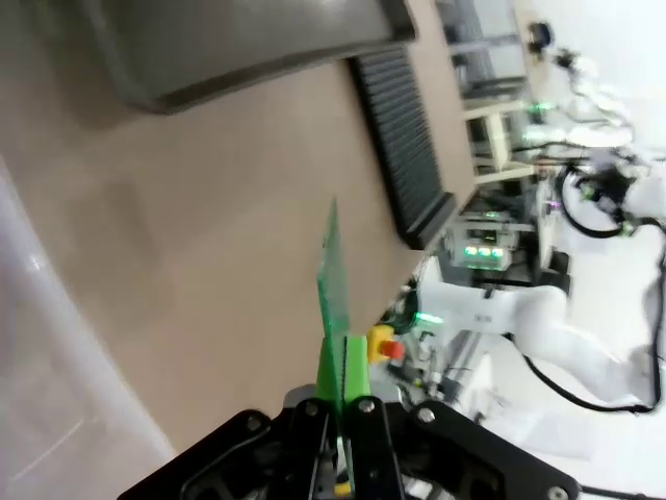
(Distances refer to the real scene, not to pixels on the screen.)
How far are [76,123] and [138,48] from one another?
0.092 meters

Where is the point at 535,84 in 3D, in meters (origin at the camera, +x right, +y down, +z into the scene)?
(1.208, -1.019, 1.869)

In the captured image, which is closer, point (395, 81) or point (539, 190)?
point (395, 81)

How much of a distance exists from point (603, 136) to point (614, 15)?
181.2 centimetres

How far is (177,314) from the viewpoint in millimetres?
349

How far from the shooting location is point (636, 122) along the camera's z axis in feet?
9.060

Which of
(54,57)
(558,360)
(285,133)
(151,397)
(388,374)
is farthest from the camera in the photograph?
(388,374)

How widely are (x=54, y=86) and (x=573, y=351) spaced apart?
39.26 inches

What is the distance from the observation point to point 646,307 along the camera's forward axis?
64.7 cm

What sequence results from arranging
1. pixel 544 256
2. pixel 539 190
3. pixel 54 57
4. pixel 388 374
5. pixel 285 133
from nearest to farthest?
1. pixel 54 57
2. pixel 285 133
3. pixel 388 374
4. pixel 539 190
5. pixel 544 256

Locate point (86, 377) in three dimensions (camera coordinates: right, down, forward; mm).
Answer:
(-220, 109, 275)

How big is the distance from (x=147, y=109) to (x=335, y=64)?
0.304 m

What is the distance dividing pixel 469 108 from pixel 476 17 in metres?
2.072

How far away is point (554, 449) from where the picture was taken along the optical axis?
2.826ft

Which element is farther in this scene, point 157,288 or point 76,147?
point 157,288

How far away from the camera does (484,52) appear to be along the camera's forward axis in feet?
10.371

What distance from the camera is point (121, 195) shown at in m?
0.296

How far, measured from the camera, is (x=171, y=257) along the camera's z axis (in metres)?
0.341

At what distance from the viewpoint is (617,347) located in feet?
9.430

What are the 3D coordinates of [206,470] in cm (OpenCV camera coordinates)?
(-3.3, 5.7, 8.5)

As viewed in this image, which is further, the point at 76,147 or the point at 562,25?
the point at 562,25

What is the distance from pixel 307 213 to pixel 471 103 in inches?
71.15

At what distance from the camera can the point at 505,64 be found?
3113mm
